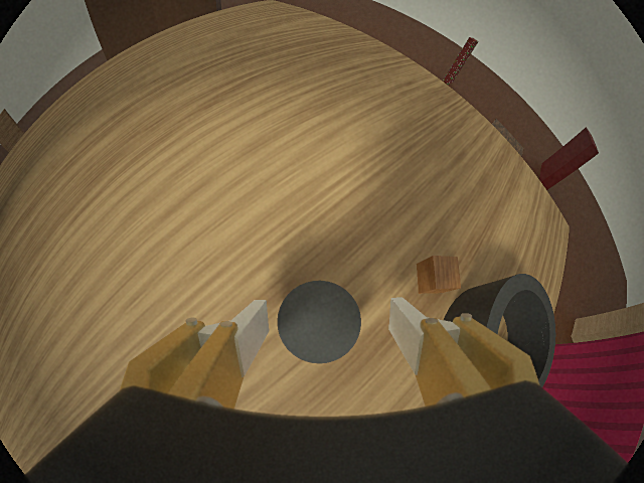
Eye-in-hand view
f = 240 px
**Question:** Please tell me the depth of the block near 438,275 as seen from the camera. A rough figure will do.
**Answer:** 5 inches.

**Question:** Say how far the cap near 319,322 is from the block near 438,275. A rough figure will do.
**Answer:** 3 inches.

**Question:** Is the point at 396,76 less than 5 inches out from the lens?
**Answer:** No.

**Question:** Does the cap near 319,322 or the point at 260,277 sit farther from the camera?
**Answer:** The point at 260,277.

**Question:** Which is at a greater distance from the camera, the point at 139,125 or the point at 566,303?
**Answer:** The point at 566,303.

**Question:** Pick the farther one: the point at 285,379 or the point at 161,76.
**Answer:** The point at 161,76.

**Question:** What is the direct line distance between the point at 566,303 and the point at 272,267? A rough figure will do.
**Answer:** 91 inches.

